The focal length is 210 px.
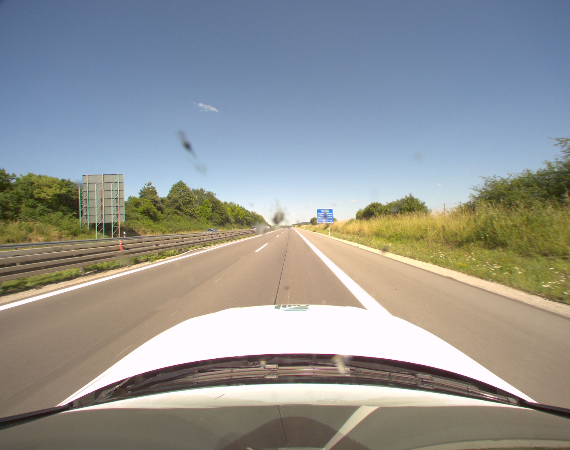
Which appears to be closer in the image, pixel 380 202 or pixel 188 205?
pixel 380 202

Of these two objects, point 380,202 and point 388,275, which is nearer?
point 388,275

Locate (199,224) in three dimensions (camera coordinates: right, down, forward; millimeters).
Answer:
(-24852, 203, 59122)

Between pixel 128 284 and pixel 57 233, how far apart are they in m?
24.6

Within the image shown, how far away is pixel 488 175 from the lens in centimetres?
1292

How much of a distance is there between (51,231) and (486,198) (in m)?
36.8

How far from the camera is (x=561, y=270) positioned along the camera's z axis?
5.73m

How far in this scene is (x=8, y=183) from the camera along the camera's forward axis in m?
22.1

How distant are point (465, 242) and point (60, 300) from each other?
44.8ft

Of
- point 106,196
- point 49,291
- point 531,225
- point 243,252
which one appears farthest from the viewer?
point 106,196

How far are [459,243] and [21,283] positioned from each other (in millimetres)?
15448

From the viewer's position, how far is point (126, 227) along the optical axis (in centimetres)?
3254

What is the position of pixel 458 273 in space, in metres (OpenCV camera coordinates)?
(5.20, 1.49, 6.56)

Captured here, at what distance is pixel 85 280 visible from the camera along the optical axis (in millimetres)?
6692

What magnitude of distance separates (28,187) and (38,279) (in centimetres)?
2681

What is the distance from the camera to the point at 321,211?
46.5 metres

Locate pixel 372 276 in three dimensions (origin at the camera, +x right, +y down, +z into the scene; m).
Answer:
(2.41, 1.49, 6.15)

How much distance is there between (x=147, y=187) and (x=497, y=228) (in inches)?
2125

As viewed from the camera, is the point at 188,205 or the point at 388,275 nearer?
the point at 388,275

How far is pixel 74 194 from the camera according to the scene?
26.7m

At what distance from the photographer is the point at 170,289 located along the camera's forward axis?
5.30m

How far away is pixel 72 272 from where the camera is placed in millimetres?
6770

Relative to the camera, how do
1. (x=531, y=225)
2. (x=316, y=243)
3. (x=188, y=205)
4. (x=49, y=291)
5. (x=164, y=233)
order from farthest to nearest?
(x=188, y=205)
(x=164, y=233)
(x=316, y=243)
(x=531, y=225)
(x=49, y=291)
